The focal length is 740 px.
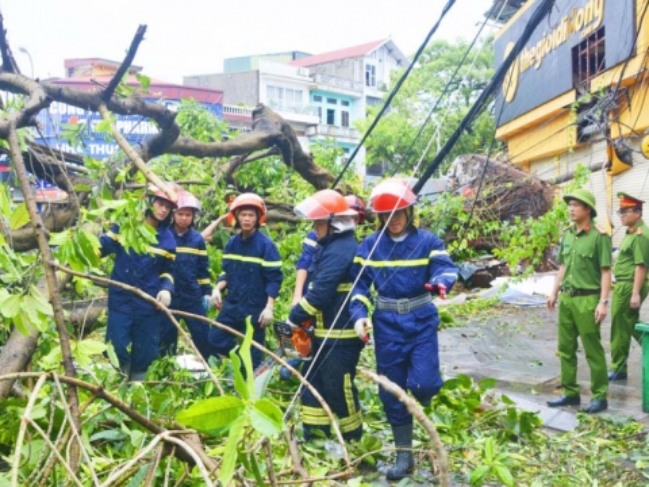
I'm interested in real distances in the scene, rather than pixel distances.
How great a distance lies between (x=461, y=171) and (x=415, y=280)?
1373cm

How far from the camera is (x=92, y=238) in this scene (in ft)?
8.05

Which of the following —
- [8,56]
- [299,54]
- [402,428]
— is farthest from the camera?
[299,54]

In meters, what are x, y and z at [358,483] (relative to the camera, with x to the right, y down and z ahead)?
(0.15, 1.02, 3.18)

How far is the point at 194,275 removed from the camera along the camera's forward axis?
646 cm

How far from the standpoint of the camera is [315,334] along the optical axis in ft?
16.4

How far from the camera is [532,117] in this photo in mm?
21035

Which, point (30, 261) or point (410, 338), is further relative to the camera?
point (410, 338)

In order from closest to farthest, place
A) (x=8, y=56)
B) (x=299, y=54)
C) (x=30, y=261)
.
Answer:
(x=30, y=261) < (x=8, y=56) < (x=299, y=54)

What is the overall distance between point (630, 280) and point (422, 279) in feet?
10.6

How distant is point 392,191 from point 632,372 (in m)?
3.90

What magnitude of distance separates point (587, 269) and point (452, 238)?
23.1 feet

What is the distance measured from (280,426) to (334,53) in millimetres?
52748

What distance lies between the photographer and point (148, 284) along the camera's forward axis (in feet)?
19.2

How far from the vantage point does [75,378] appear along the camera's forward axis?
1886 millimetres

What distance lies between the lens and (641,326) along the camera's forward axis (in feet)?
18.6

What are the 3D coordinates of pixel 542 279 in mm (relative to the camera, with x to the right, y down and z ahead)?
(3622, 595, 12433)

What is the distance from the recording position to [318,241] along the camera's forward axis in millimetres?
5219

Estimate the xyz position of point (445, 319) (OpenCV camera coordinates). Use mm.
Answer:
(1636, 1034, 10104)

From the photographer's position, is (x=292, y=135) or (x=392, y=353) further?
(x=292, y=135)

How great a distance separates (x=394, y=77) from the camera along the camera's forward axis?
1293 inches

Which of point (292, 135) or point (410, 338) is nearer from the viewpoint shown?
point (410, 338)

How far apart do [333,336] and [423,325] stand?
27.0 inches
